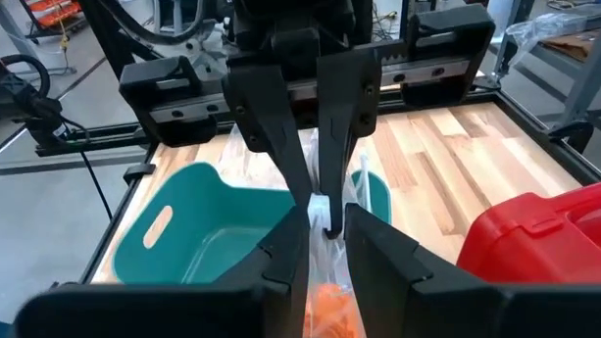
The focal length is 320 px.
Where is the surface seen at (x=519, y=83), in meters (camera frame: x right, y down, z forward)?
(1.468, -0.573, 2.136)

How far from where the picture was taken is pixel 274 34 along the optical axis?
0.148m

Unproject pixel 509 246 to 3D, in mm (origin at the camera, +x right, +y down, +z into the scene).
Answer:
(155, 58, 236)

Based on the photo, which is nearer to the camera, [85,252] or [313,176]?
[313,176]

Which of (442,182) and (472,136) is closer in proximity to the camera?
(442,182)

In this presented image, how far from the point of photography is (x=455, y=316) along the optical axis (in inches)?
1.79

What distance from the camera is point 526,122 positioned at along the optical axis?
0.580 meters

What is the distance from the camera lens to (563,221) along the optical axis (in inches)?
9.10

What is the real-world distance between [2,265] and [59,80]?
232.5 cm

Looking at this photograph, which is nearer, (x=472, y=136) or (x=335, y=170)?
(x=335, y=170)

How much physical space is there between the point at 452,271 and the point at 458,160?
1.771 feet

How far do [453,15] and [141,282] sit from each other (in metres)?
0.375

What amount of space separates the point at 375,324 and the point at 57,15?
484.0cm

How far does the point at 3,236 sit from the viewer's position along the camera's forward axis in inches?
64.92

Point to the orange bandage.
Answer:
(328,307)

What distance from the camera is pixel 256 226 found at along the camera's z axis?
464 mm

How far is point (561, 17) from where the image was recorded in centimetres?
156.8

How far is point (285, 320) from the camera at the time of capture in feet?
0.175
